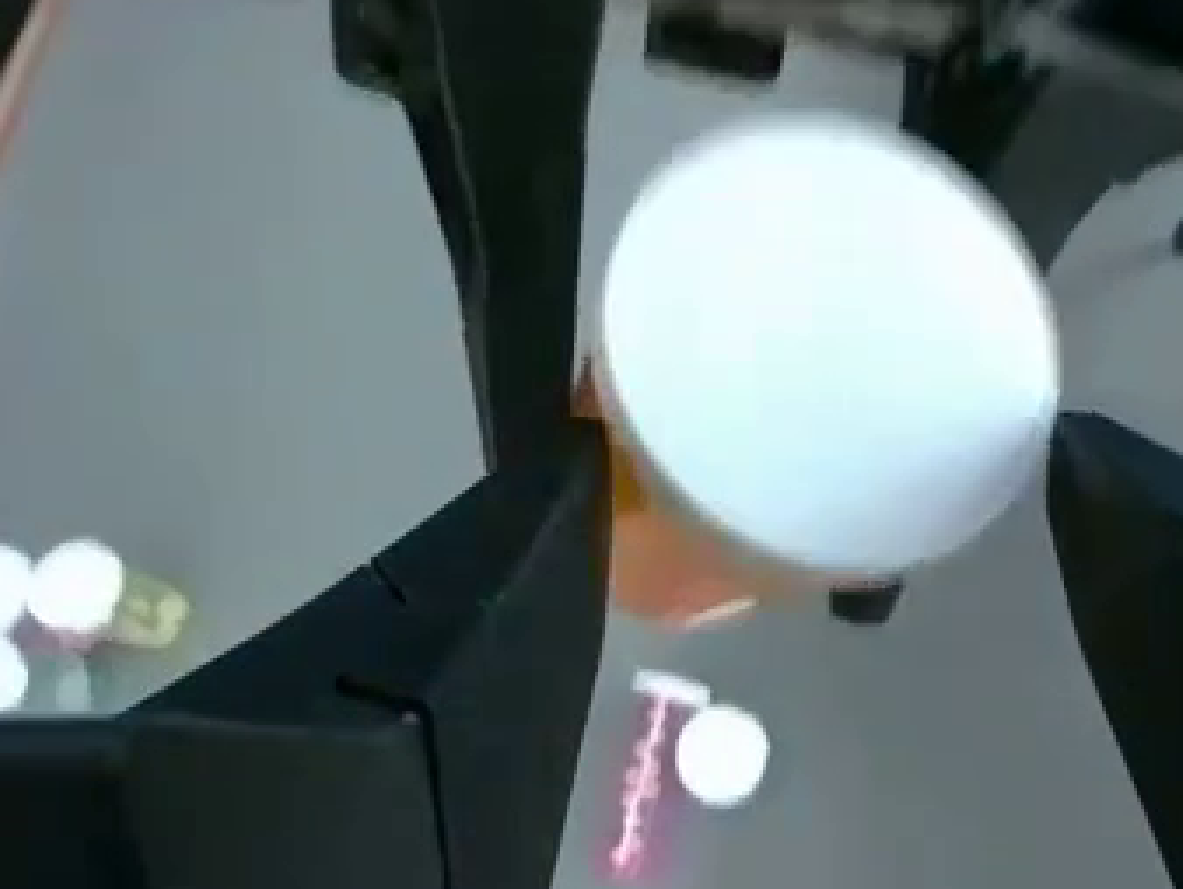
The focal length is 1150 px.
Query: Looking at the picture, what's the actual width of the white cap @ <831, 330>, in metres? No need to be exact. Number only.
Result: 0.04
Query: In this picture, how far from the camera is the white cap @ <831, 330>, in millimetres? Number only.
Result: 106
